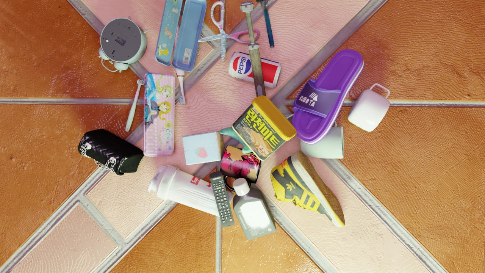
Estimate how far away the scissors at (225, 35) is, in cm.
95.3
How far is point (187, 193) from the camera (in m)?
0.90
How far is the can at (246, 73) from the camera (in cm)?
92.5
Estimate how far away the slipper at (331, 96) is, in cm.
86.6
